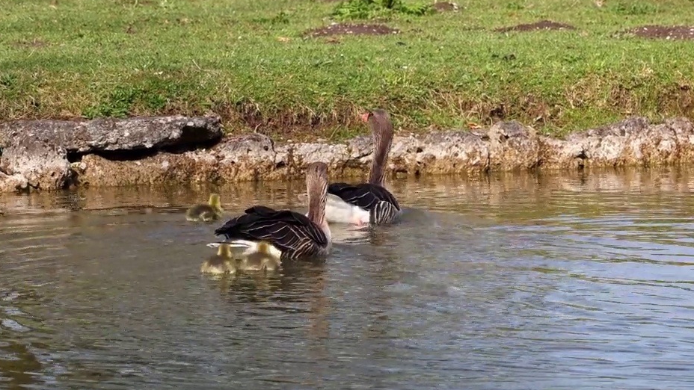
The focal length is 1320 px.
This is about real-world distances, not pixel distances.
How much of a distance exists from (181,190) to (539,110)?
16.7 feet

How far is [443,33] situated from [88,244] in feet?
37.5

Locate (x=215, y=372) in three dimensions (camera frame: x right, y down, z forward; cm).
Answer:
(-78, 106, 790)

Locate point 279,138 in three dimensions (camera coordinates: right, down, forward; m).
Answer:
(-0.86, -0.72, 16.83)

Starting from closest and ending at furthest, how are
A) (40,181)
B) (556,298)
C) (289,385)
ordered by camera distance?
(289,385) < (556,298) < (40,181)

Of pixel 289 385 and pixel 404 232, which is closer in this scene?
pixel 289 385

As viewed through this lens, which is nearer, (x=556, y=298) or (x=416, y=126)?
(x=556, y=298)

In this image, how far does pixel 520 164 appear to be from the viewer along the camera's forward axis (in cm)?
1681

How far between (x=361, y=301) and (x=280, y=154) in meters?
6.81

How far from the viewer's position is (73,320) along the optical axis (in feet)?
30.5

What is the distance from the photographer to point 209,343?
8.60m

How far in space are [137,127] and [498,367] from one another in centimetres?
892

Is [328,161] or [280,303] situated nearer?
[280,303]

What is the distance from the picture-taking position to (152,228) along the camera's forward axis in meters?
12.8

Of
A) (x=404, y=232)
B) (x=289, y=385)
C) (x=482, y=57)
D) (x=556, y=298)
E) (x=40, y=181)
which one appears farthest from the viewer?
(x=482, y=57)

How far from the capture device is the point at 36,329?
9.03 meters

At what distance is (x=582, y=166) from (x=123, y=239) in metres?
7.04

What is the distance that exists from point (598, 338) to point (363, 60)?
10784 millimetres

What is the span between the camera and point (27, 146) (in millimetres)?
15685

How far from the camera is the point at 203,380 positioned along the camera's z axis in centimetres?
775

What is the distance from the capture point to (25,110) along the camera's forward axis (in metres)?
16.6

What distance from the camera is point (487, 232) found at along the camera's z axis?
40.7 ft

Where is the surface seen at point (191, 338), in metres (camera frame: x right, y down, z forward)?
(-1.03, 0.95, 8.72)
